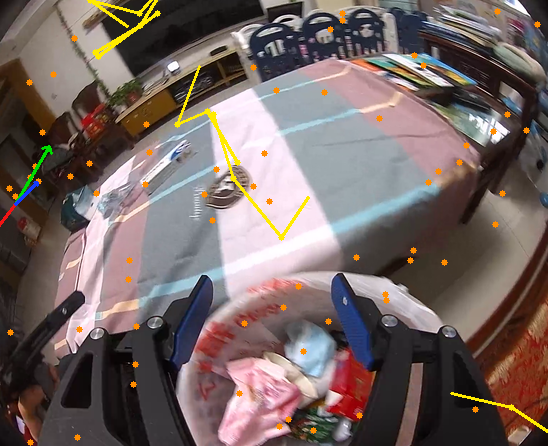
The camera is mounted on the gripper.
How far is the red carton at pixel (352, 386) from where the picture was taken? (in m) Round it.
0.19
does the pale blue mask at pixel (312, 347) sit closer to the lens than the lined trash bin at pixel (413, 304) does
No
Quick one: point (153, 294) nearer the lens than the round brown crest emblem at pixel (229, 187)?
Yes
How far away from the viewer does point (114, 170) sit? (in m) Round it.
1.88
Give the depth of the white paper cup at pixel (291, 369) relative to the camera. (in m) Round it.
0.22
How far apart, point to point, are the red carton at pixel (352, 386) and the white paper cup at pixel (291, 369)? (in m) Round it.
0.08
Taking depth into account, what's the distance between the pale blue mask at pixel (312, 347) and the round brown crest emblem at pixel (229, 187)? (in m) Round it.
0.25
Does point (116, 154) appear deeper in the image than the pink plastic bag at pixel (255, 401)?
Yes
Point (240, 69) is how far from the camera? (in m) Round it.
1.89
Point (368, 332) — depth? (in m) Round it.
0.07
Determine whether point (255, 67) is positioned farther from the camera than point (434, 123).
Yes
